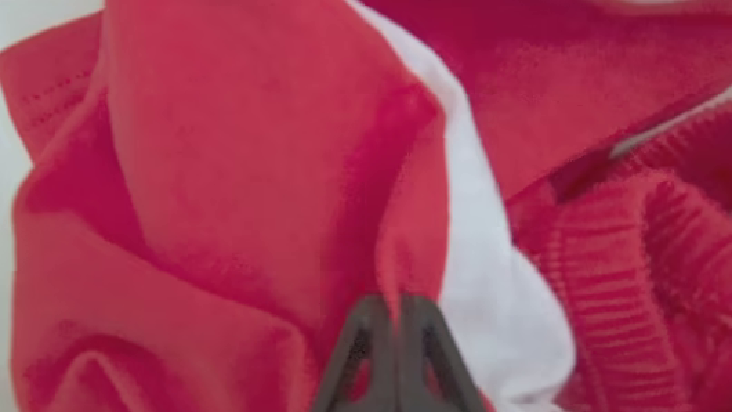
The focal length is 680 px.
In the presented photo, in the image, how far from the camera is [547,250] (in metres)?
0.133

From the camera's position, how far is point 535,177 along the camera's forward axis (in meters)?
0.142

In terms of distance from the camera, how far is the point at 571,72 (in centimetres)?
14.4

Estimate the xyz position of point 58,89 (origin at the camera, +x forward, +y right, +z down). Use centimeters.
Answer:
(17.8, -7.8, -2.9)

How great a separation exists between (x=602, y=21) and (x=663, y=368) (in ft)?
0.241

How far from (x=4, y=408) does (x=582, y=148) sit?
0.557ft

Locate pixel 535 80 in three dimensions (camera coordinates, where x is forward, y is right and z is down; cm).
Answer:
(14.4, 3.6, -2.6)

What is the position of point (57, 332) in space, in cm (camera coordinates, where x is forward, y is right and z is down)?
(14.3, -6.4, 2.7)

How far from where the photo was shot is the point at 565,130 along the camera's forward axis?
5.58 inches

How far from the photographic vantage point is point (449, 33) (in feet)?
0.487

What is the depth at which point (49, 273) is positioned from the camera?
14.6cm

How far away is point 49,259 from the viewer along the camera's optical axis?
0.147 m

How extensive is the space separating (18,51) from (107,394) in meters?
0.097

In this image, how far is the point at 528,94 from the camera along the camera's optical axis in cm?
14.4

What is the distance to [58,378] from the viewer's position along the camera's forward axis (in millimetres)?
143

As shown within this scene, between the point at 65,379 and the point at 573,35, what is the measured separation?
0.130m

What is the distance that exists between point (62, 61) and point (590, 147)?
0.133m
